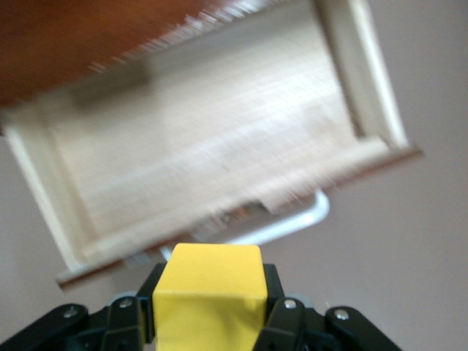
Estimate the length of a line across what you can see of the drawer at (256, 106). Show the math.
Physical span ≈ 33.1 cm
Edge pixels: (30, 185), (383, 62)
Apparent span = √((383 - 30)² + (185 - 62)²) = 374 px
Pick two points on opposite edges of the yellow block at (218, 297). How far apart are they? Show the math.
Physical span ≈ 4.9 cm
Edge pixels: (153, 297), (267, 297)
Apparent span = 267 - 153 = 114 px
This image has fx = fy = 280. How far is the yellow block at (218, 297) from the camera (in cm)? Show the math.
Depth = focal length × physical span / apparent span = 280 × 4.9 / 114 = 12.0 cm
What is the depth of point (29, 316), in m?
0.42
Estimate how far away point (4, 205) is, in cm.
40.6
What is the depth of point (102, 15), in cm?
19.7
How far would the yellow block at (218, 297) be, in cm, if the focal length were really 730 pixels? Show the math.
Depth = focal length × physical span / apparent span = 730 × 4.9 / 114 = 31.4 cm
